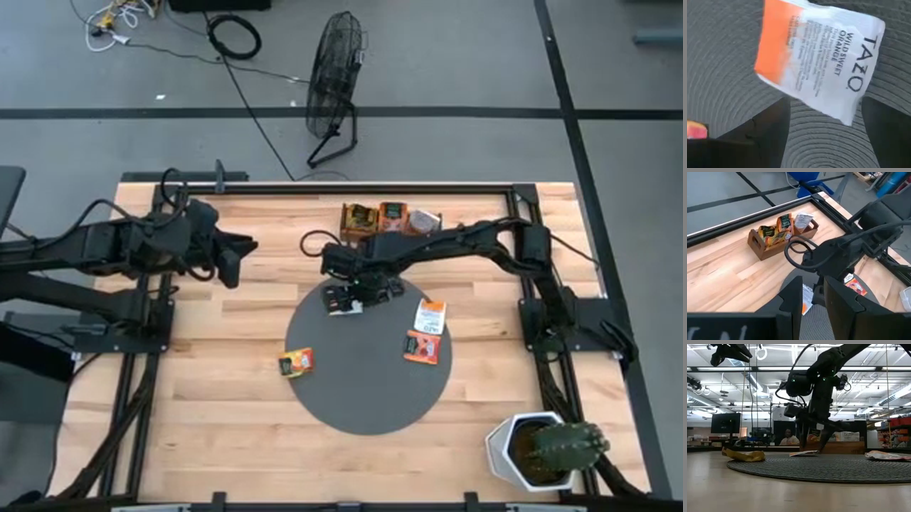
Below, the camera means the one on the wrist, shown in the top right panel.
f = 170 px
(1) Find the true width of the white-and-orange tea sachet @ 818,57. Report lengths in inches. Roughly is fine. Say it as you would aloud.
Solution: three inches
